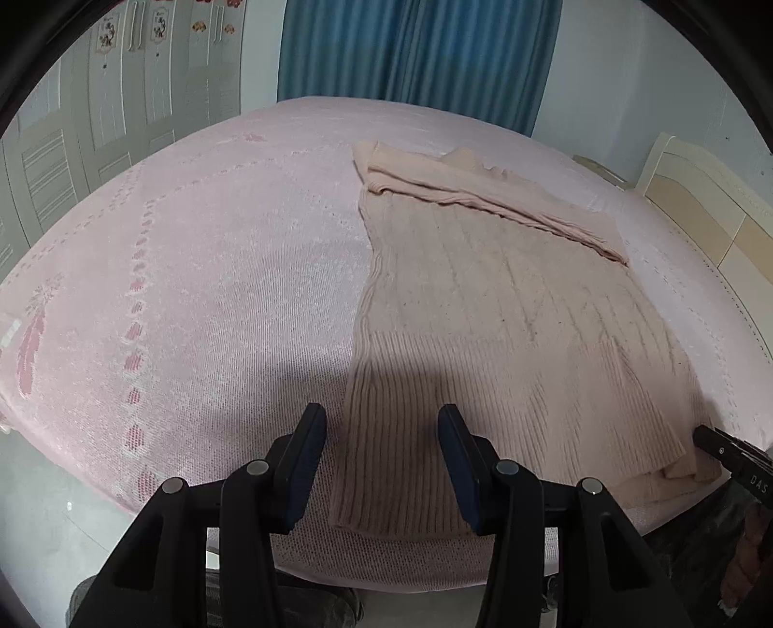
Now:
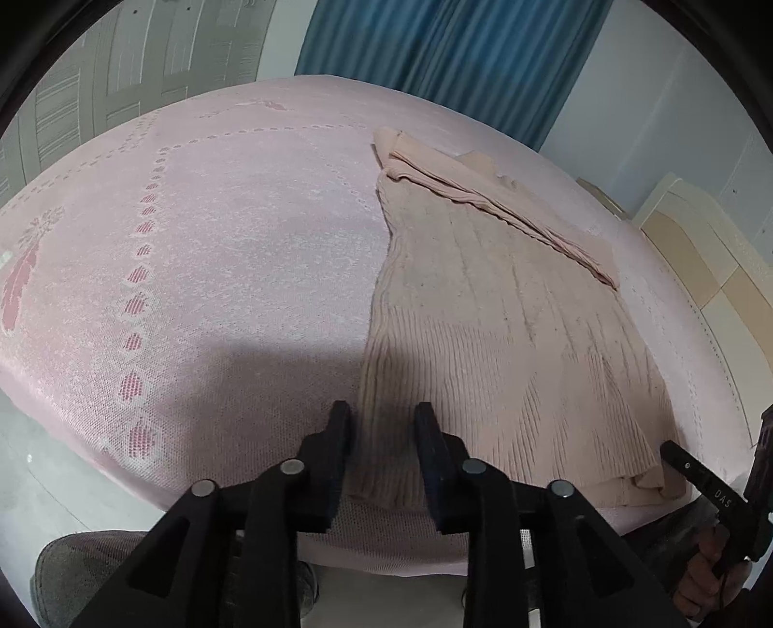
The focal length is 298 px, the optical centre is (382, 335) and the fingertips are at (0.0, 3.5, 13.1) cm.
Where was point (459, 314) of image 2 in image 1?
[449, 325]
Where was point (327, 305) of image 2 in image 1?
[308, 338]
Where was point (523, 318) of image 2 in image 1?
[523, 316]
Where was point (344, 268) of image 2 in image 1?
[325, 297]
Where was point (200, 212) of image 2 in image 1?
[186, 262]
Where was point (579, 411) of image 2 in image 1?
[591, 409]
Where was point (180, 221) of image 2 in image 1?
[169, 274]
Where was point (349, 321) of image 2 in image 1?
[331, 351]
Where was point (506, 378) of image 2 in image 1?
[502, 388]
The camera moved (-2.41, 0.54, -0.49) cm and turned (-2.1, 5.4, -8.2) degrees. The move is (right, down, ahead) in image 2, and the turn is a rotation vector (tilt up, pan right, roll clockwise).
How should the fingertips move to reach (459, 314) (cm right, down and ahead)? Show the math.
In image 1: (449, 325)
Lens distortion: small
Corrected for the turn = (449, 325) rotated by (2.1, -5.4, 8.2) degrees = (422, 322)
Disparity in x = 422 - 459 = -37 px
Pixels from centre = 422 - 382 = 40 px
Depth = (focal length * move right - pixels from centre * move ahead) / disparity = (298 * (-2.41) - 40 * (-0.49)) / (-37) = (-718.18 - (-19.6)) / (-37) = -698.58 / (-37) = 18.9 cm
Right of the camera = (x - centre x) * depth / focal length = (459 - 382) * 18.9 / 298 = 4.9 cm
Down from the camera = (y - centre y) * depth / focal length = (314 - 335) * 18.9 / 298 = -1.3 cm
From the fingertips = (right, down, depth) - fingertips = (4.9, -1.3, 18.9) - (0.0, 3.5, 13.1) = (4.9, -4.8, 5.8) cm
Between the fingers? no
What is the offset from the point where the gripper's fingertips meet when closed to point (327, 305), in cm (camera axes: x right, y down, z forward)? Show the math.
In image 1: (308, 338)
Lens distortion: small
Corrected for the turn = (308, 338) rotated by (2.1, -5.4, 8.2) degrees = (279, 314)
Disparity in x = 279 - 327 = -48 px
Pixels from centre = 279 - 382 = -103 px
Depth = (focal length * move right - pixels from centre * move ahead) / disparity = (298 * (-2.41) - (-103) * (-0.49)) / (-48) = (-718.18 - 50.47) / (-48) = -768.65 / (-48) = 16.0 cm
Right of the camera = (x - centre x) * depth / focal length = (327 - 382) * 16.0 / 298 = -3.0 cm
Down from the camera = (y - centre y) * depth / focal length = (305 - 335) * 16.0 / 298 = -1.6 cm
From the fingertips = (right, down, depth) - fingertips = (-3.0, -1.6, 16.0) - (0.0, 3.5, 13.1) = (-3.0, -5.1, 2.9) cm
Between the fingers? no
